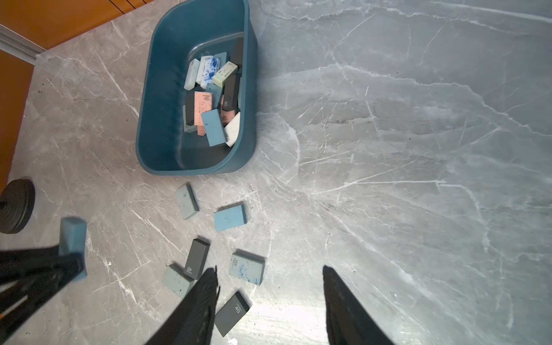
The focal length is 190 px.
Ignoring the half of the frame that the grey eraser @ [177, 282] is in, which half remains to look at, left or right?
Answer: right
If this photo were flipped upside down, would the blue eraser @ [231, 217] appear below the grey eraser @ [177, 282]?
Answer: yes
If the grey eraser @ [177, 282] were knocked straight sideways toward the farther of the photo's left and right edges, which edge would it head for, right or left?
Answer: right
